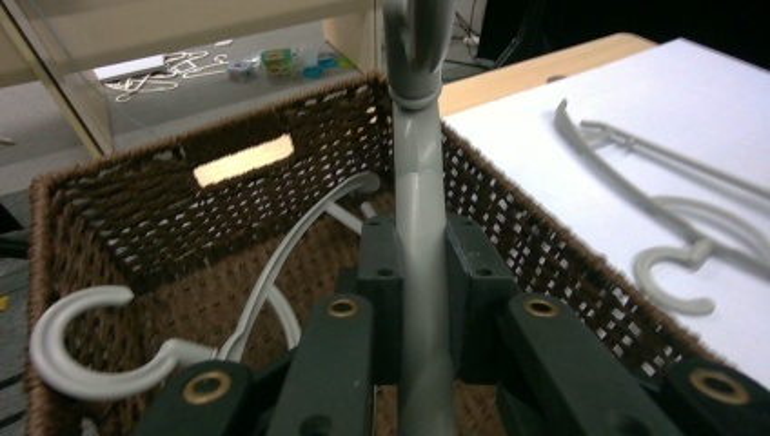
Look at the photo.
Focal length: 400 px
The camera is 28.5 cm above the table.
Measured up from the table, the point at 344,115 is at 9.3 cm.
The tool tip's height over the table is 19.6 cm.
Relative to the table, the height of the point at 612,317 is 9.9 cm.
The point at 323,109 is 10.4 cm above the table.
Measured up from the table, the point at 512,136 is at 0.0 cm.
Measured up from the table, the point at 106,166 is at 11.6 cm.
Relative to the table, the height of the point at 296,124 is 9.9 cm.
